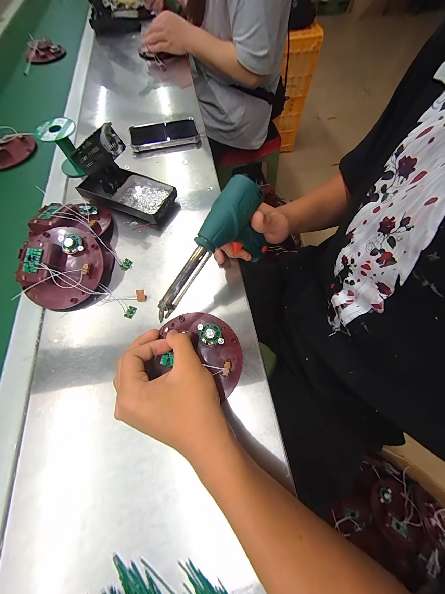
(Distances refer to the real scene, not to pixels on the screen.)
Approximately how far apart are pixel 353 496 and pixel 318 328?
55.9cm

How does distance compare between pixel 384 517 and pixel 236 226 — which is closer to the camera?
pixel 236 226

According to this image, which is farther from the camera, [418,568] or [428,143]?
[418,568]

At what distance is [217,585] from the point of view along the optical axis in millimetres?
180

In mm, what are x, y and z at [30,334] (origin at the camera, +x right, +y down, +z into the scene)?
(-270, 52, 273)

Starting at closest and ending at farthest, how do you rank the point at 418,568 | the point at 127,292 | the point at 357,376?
the point at 357,376
the point at 127,292
the point at 418,568

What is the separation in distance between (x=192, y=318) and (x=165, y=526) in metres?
0.215

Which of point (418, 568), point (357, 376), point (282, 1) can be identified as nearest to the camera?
point (357, 376)

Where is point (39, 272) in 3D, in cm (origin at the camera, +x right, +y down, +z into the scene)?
(-25.4, -3.5, 27.1)

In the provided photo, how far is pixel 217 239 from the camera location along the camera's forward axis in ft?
0.695

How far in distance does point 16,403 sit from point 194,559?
26.0cm

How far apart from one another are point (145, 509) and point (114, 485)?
41 millimetres

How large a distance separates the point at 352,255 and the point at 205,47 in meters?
0.819

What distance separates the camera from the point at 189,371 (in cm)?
19.2

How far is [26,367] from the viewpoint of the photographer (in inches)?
10.03

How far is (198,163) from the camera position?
1.354ft

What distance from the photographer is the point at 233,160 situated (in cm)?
87.7

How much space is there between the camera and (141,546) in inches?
7.48

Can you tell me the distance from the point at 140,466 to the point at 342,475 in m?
0.655

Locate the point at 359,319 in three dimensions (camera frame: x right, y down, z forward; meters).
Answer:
(0.167, 0.028, 0.238)

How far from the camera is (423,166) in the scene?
175 mm

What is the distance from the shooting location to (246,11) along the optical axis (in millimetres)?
479

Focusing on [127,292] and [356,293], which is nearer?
[356,293]
